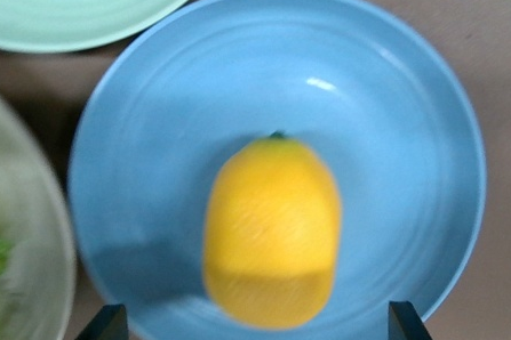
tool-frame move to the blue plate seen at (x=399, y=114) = Right: 6.8 centimeters, up: 7.0 centimeters and forward: 6.7 centimeters
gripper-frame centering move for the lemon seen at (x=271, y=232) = Right: 0.5 centimeters and up: 2.5 centimeters
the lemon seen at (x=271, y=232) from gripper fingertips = 3.0 centimeters
